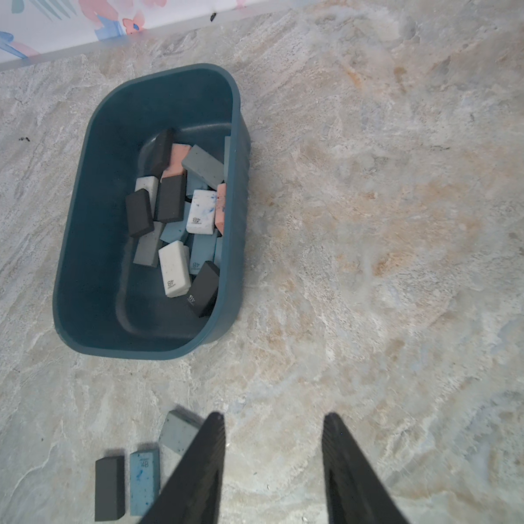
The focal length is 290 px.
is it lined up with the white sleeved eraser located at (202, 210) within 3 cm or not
No
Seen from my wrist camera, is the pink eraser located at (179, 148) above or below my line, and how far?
4.8 cm up
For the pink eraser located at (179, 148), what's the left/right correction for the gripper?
10.8 cm to the left
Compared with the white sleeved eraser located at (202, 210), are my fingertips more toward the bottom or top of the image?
Bottom
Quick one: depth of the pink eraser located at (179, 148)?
32.2 cm
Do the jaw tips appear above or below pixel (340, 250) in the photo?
Below
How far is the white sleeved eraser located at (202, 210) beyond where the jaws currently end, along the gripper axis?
21.4 cm
